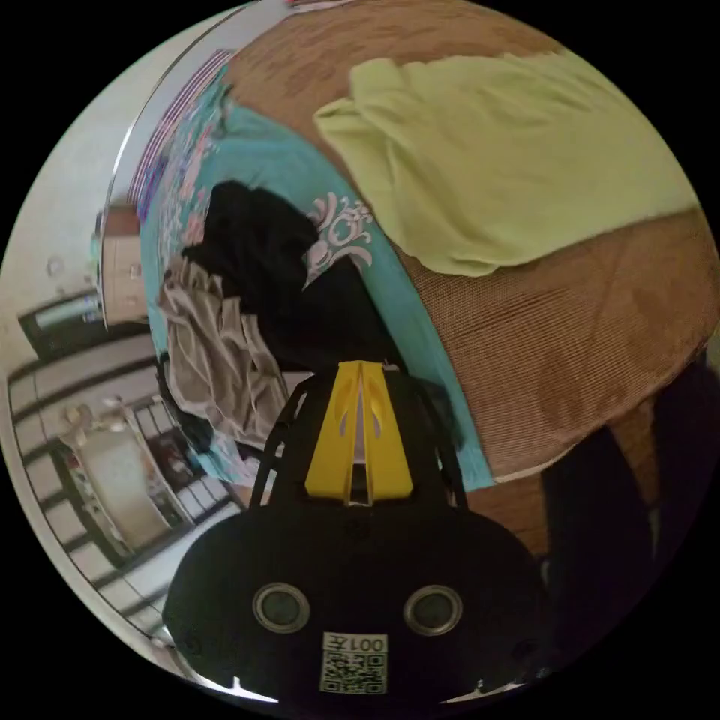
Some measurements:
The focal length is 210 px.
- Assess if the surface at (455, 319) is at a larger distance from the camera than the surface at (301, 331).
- No.
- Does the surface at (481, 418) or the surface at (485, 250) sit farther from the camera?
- The surface at (481, 418).
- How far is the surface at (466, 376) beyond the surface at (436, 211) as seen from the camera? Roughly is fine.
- About 4 cm.
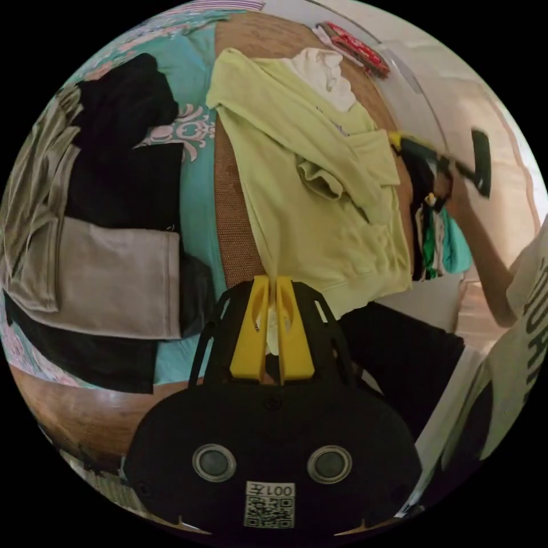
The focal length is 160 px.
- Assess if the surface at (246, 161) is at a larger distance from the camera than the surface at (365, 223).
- No.
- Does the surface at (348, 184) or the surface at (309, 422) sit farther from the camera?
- The surface at (348, 184).
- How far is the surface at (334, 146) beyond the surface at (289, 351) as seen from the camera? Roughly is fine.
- About 14 cm.
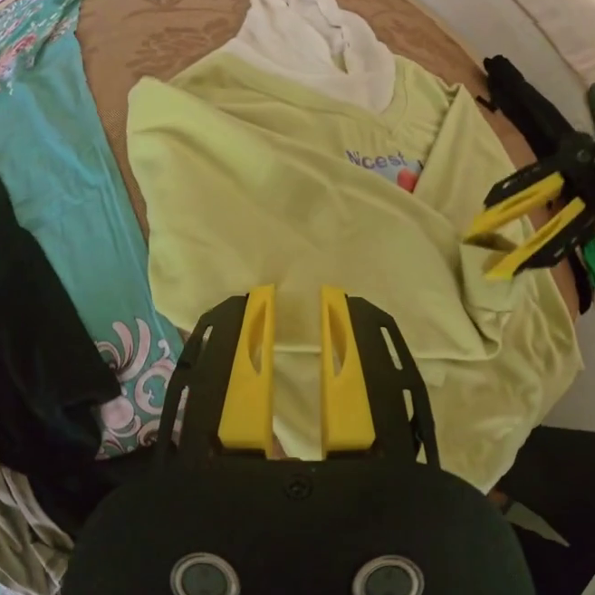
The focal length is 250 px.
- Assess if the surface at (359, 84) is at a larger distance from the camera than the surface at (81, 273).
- Yes.
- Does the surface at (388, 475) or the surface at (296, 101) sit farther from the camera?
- The surface at (296, 101).
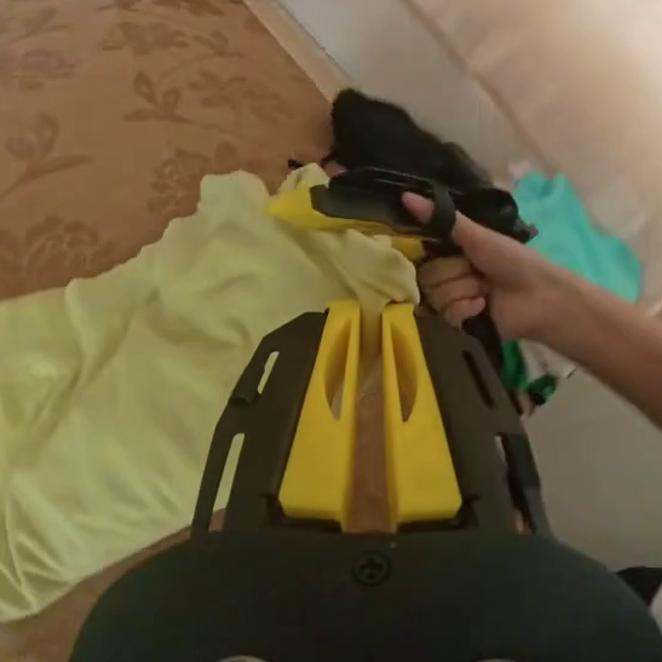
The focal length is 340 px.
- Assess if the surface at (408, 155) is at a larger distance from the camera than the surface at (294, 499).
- Yes.
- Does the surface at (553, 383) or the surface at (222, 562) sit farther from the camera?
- The surface at (553, 383).
